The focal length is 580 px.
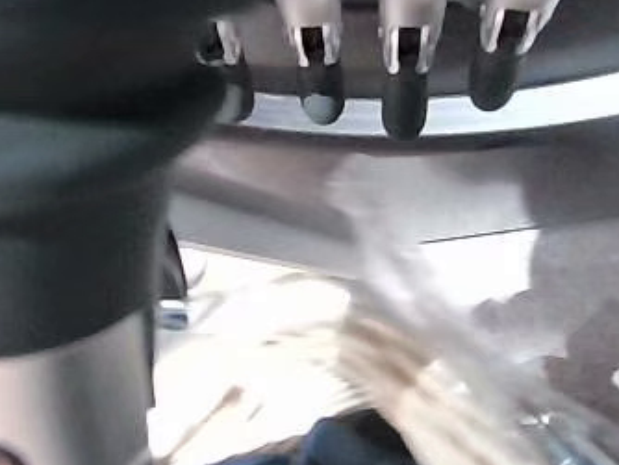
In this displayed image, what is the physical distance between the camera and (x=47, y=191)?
5.1cm

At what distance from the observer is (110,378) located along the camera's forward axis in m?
0.066

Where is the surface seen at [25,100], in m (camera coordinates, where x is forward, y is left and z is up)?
(0.048, 0.023, 0.010)

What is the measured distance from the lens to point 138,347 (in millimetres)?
67

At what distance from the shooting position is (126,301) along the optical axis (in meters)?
0.063

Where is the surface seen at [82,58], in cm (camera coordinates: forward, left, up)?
(4.8, 1.8, 1.4)

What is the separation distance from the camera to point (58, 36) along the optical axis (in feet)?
0.149

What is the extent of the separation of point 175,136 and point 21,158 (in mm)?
14

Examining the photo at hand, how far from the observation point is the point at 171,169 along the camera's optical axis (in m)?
0.061

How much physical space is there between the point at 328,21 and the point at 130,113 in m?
0.102

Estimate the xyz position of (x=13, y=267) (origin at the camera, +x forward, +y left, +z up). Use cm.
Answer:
(5.5, 2.7, -0.3)

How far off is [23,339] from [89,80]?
27mm

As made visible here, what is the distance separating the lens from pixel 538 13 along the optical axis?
0.135 meters

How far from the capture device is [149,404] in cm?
7.6

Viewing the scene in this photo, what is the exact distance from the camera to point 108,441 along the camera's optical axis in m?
0.069
